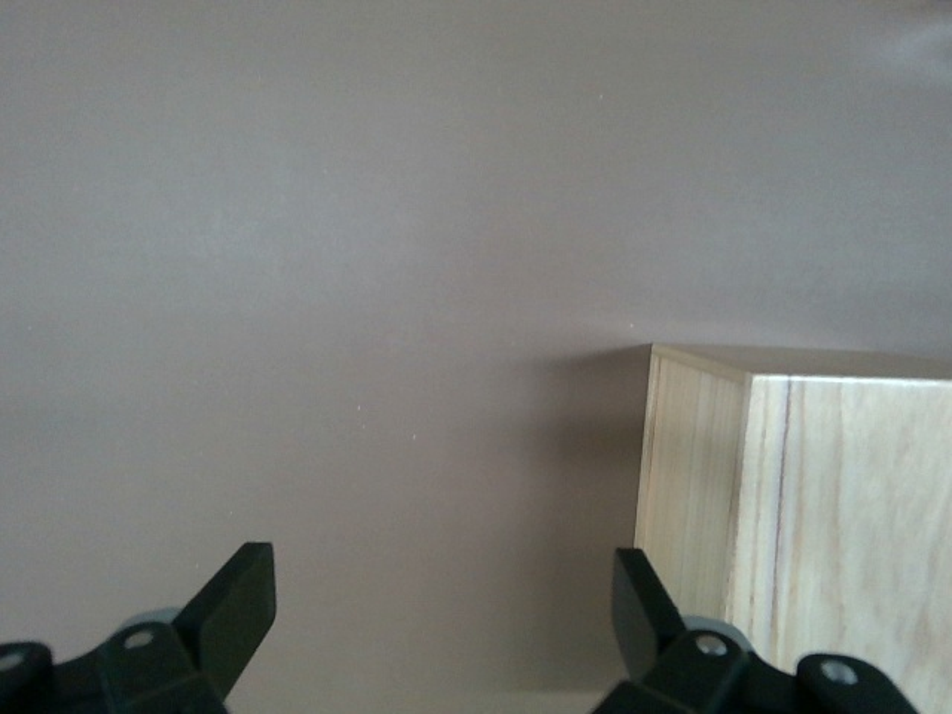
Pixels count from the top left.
Operator: Horizontal alignment with the block requires moving which way, left or right? Answer in a sentence.
Robot: The answer is right.
Operator: How far in the gripper's pointing direction does the block lie beyond the fingertips? Give it in mm. Answer in a sentence.
Robot: I'd say 252 millimetres.
